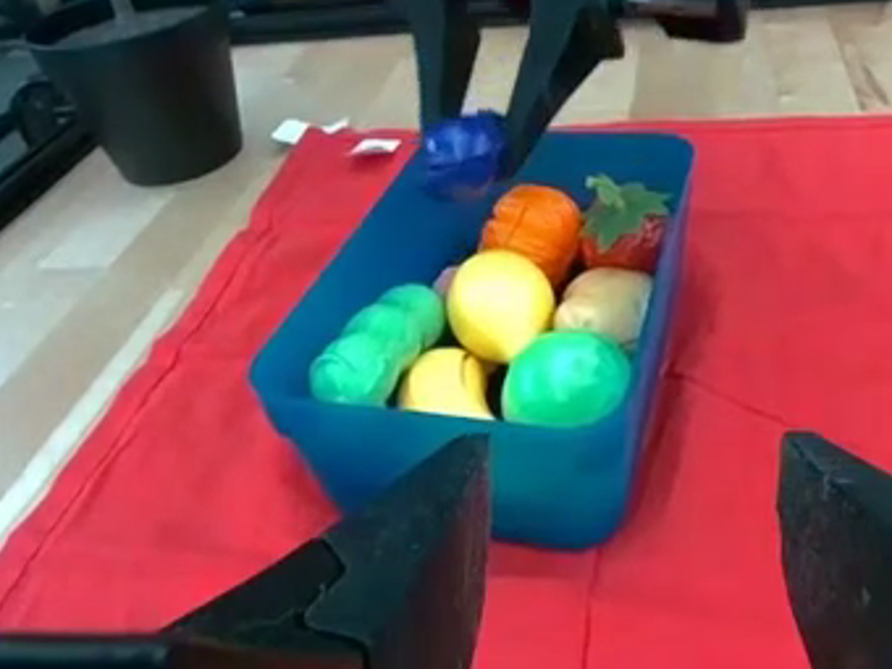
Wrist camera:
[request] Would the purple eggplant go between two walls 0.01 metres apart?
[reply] no
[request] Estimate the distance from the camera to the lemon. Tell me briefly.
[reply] 0.328 metres or so.
